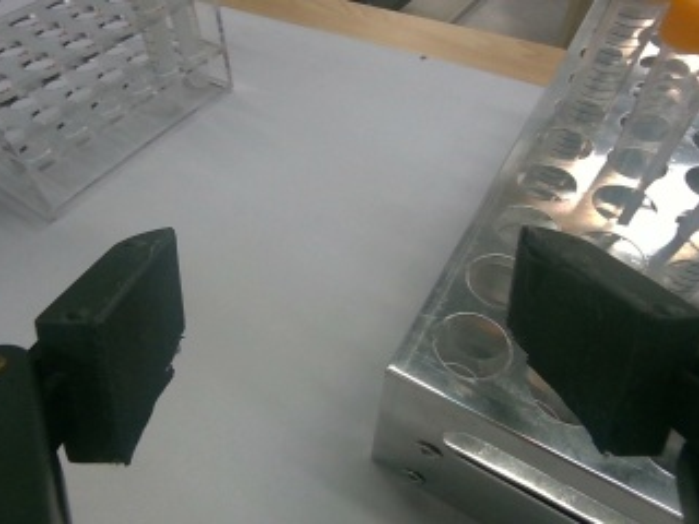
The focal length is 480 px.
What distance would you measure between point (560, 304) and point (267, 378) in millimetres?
135

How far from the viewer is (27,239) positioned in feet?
0.790

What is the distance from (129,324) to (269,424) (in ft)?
0.400

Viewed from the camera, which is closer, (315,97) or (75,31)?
(75,31)

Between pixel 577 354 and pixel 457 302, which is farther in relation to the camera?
pixel 457 302

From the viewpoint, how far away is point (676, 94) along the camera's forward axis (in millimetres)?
138

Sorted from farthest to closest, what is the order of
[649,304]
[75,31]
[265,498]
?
[75,31]
[265,498]
[649,304]

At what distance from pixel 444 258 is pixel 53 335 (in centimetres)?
19.5

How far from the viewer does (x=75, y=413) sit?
0.220 feet

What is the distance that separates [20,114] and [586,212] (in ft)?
0.797

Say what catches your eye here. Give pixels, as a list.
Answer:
- metal rack (549, 219)

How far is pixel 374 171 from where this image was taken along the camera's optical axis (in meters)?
0.277

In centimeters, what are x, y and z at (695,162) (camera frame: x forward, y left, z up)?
(16.8, -11.6, 3.3)

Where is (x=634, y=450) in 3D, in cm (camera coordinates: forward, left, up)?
(7.8, -4.5, -3.0)

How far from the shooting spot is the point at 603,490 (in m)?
0.106

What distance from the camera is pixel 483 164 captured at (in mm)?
281

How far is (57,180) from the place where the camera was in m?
0.254

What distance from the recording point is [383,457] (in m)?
0.167
